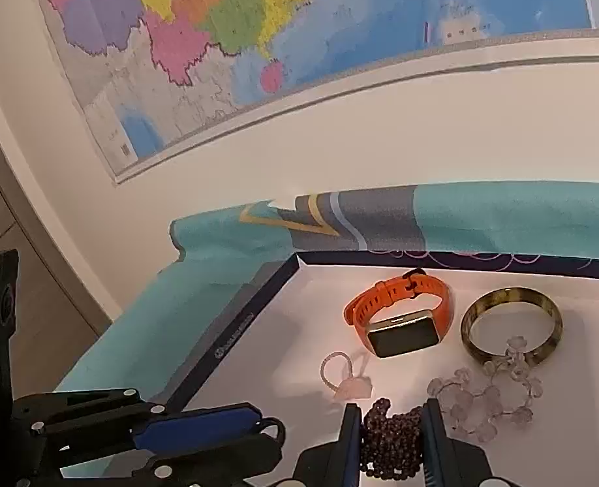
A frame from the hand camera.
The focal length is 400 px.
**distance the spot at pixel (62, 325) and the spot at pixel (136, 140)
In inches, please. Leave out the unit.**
39.8

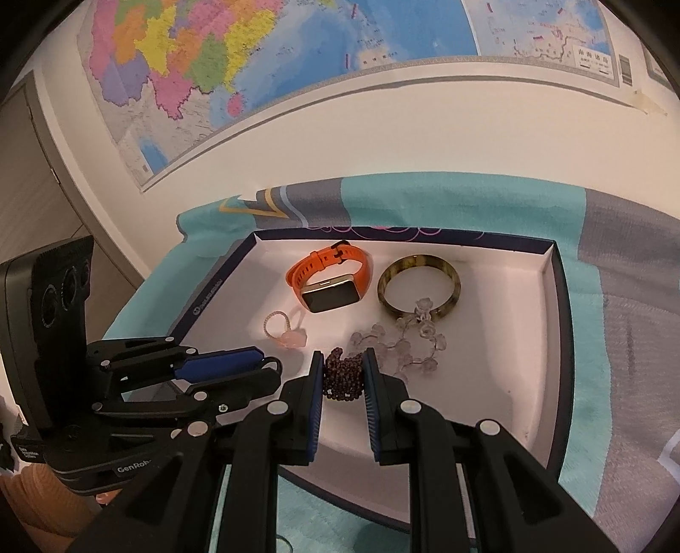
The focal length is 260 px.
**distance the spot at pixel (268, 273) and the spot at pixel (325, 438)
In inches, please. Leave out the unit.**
7.1

